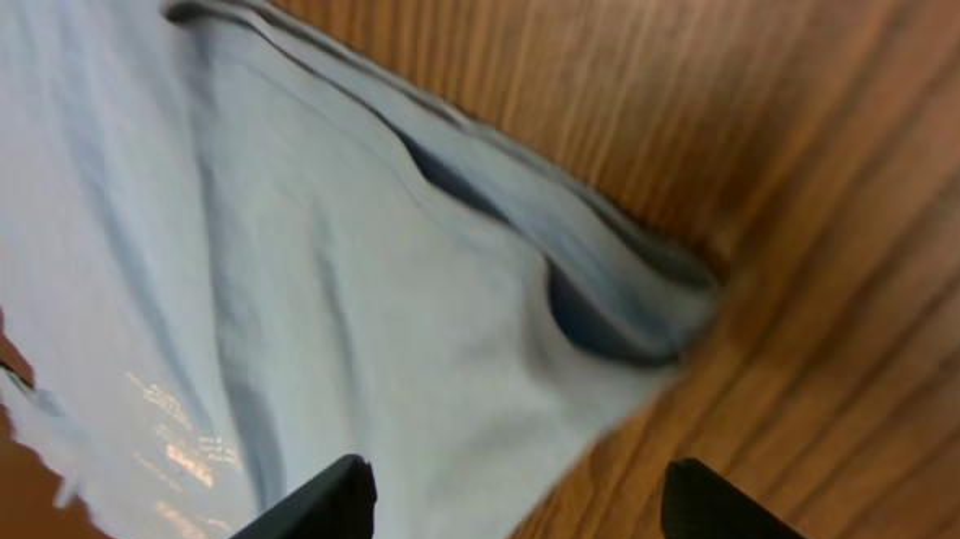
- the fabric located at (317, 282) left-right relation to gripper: left
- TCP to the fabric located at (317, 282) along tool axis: 9.2 centimeters
